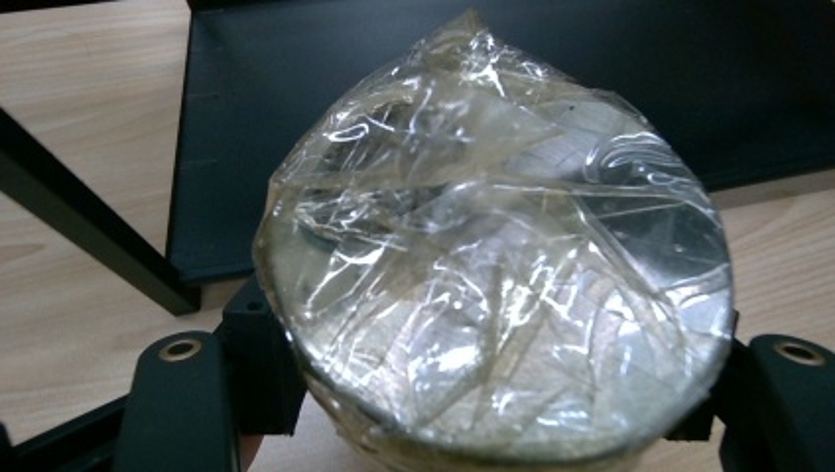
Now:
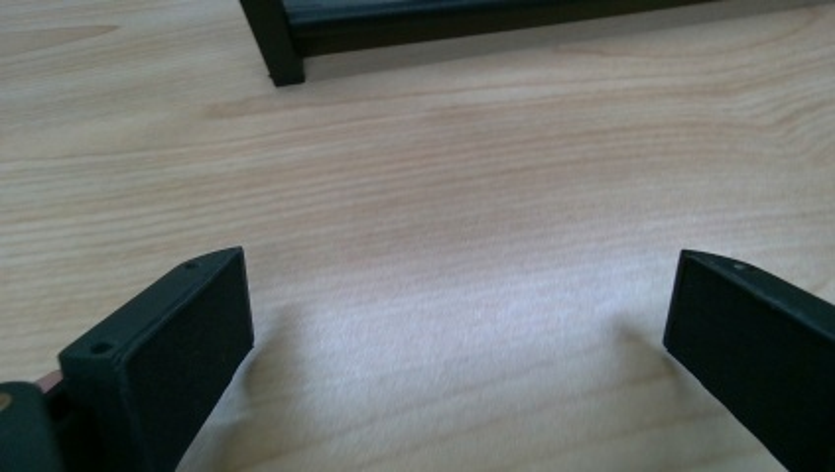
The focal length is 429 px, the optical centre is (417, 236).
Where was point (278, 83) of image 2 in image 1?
[175, 313]
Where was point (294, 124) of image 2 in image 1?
hidden
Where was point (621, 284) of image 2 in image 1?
out of view
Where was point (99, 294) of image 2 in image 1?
out of view
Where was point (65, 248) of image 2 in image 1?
out of view
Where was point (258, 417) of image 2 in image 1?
out of view
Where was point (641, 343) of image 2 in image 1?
out of view
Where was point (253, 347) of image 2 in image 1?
out of view
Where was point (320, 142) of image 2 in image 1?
hidden
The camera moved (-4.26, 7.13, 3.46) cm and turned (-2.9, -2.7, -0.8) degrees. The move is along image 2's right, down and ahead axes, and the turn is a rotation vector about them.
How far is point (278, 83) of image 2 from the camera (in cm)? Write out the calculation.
In image 1: (175, 313)
Lens distortion: small
Without the rotation = (175, 313) rotated by (2.9, 2.7, 0.8) degrees = (202, 286)
Disparity in y = 286 - 83 = 203 px
Pixels from centre = 286 - 236 = 50 px
Depth = (focal length * move down - pixels from centre * move ahead) / disparity = (429 * 7.13 - 50 * 3.46) / 203 = (3058.77 - 173) / 203 = 2885.77 / 203 = 14.2 cm
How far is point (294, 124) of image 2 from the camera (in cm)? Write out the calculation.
In image 1: hidden, so can't triangulate
Depth by eye ≈ 13.3 cm
